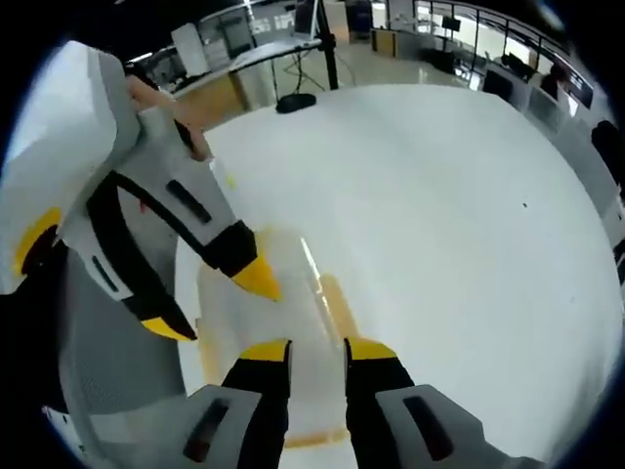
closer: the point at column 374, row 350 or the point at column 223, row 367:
The point at column 374, row 350.
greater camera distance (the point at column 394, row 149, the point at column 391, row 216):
The point at column 394, row 149.
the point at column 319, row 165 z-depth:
30.8 cm.
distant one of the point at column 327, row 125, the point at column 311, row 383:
The point at column 327, row 125.
